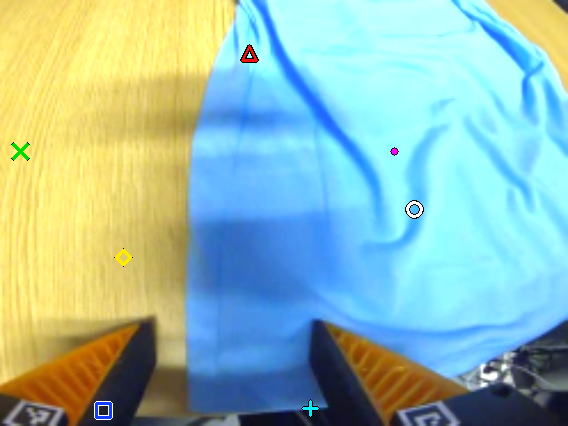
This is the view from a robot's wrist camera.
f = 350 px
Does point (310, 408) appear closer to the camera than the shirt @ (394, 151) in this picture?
Yes
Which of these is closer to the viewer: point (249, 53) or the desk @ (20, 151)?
desk @ (20, 151)
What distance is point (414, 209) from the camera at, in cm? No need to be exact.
18
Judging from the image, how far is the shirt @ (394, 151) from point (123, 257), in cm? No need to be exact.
16
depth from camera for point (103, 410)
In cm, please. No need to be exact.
8
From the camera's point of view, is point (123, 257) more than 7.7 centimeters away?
Yes
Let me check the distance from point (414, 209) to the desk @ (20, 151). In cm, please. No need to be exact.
23
